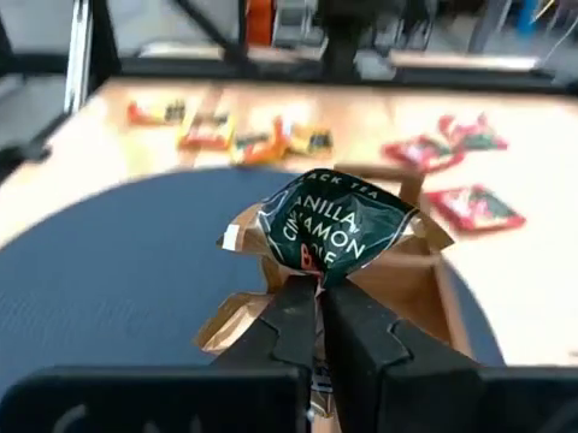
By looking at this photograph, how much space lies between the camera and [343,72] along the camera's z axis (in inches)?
23.54

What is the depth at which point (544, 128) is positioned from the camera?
0.52 meters

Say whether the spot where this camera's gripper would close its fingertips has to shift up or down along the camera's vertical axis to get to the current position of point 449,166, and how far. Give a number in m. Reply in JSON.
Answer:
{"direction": "up", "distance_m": 0.075}

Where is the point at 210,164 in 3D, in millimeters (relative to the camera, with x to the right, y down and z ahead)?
(-86, -57, 423)

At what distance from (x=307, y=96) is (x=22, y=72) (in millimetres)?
459

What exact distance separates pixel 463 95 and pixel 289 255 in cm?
59.2

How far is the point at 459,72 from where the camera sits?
0.63 meters

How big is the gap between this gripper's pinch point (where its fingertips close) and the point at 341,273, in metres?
0.01

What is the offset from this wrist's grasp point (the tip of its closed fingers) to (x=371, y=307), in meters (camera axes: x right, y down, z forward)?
(0.009, -0.001, -0.028)

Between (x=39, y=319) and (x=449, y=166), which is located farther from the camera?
(x=449, y=166)

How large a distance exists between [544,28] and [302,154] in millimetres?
3967

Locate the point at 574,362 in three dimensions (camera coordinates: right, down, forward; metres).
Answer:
(0.185, 0.095, 0.253)

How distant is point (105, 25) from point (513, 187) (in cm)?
57.6

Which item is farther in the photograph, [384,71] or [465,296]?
[384,71]

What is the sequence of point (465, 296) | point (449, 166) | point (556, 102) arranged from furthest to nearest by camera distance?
point (556, 102) > point (449, 166) > point (465, 296)

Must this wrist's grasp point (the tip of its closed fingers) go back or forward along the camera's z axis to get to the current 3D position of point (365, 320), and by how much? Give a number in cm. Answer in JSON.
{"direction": "back", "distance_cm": 3.4}

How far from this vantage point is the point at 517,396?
36 millimetres

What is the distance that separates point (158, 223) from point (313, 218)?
270mm

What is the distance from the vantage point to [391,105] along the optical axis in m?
0.56

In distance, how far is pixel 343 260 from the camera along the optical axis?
0.322 feet

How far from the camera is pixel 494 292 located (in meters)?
0.30

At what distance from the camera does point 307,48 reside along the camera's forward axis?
67.2 cm

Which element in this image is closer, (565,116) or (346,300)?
(346,300)

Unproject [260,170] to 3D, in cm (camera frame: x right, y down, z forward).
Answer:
(-3.0, -4.9, 41.6)

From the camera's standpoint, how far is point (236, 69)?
59.8 centimetres

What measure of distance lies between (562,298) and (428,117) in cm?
31.0

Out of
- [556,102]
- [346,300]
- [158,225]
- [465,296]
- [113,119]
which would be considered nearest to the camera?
[346,300]
